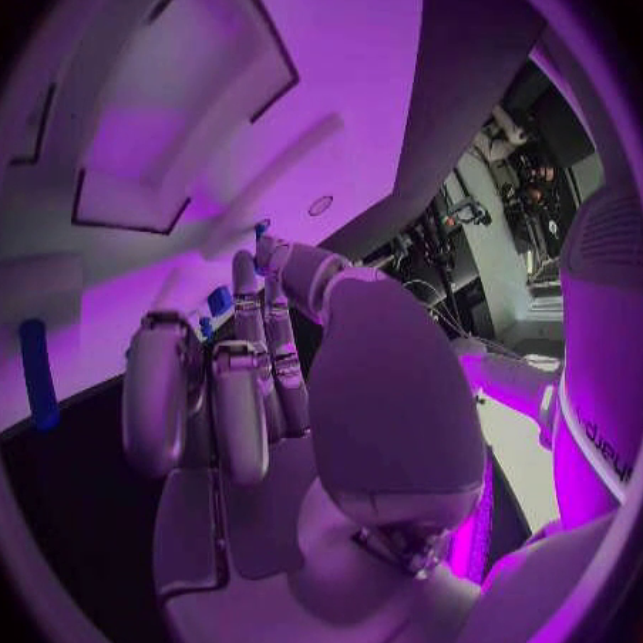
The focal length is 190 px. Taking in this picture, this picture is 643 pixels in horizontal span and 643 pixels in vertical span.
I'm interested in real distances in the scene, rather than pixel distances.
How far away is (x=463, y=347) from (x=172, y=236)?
0.561 metres

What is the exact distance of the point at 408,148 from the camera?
142 millimetres

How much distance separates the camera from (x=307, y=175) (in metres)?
0.109

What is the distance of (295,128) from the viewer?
74 mm

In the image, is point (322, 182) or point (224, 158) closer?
point (224, 158)

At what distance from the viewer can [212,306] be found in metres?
0.167

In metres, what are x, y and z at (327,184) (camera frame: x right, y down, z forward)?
(0.005, -0.084, 0.132)

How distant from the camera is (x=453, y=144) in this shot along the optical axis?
16.5cm

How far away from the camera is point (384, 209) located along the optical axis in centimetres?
27.8

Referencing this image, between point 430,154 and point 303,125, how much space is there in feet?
0.603

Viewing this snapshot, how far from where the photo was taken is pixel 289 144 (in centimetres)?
8.1

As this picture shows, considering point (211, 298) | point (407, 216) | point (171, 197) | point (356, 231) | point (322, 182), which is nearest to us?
point (171, 197)

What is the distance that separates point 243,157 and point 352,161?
84 mm

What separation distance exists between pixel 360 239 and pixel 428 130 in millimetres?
250

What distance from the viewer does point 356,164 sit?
0.128 m

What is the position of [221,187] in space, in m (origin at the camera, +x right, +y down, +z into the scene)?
(-0.050, -0.054, 0.078)

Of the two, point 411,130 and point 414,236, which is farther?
point 414,236

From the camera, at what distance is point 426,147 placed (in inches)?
5.96

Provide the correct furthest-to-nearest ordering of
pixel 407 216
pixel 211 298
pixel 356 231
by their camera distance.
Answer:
pixel 407 216 → pixel 356 231 → pixel 211 298

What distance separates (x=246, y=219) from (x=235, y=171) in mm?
37

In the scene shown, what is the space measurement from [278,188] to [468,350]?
20.14 inches

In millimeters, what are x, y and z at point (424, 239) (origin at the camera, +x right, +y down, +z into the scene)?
(342, -217, 560)
